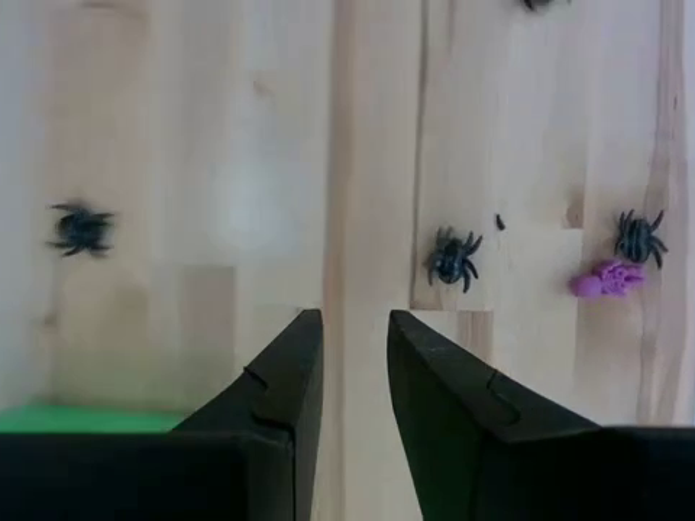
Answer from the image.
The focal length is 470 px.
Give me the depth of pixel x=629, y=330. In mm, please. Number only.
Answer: 250
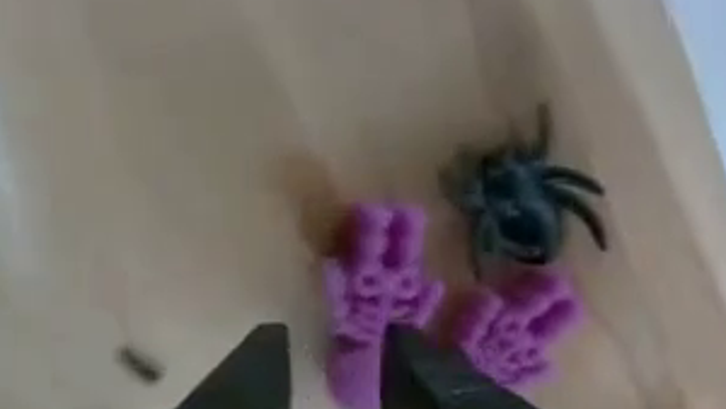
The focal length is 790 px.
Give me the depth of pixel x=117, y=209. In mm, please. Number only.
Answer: 122
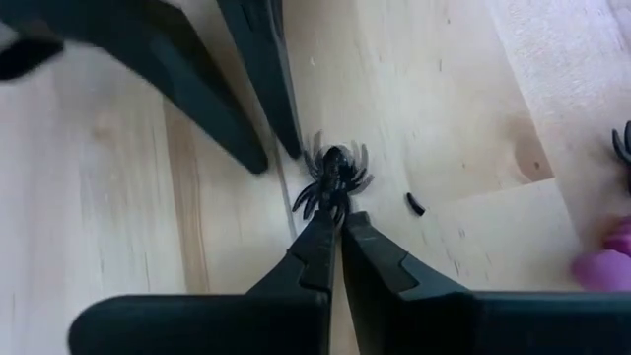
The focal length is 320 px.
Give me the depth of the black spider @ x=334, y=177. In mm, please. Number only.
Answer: 111
